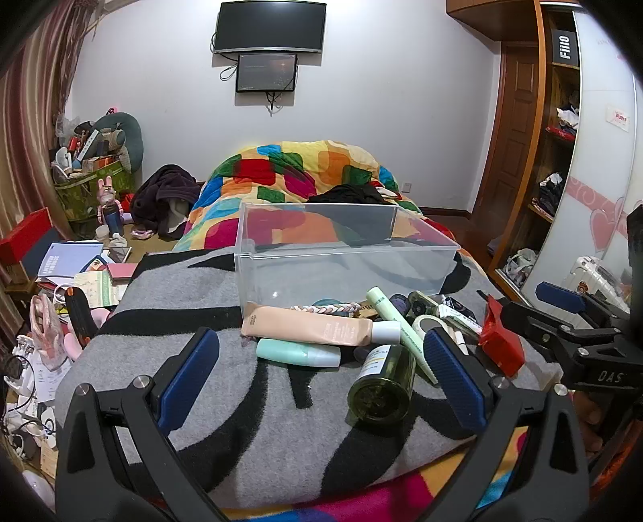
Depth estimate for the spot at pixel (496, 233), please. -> Approximately 191.5 centimetres
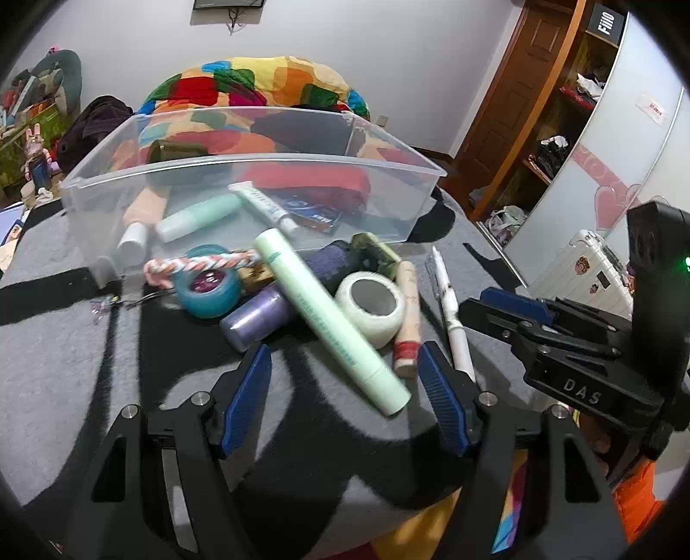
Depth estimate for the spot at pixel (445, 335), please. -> Approximately 16.6 centimetres
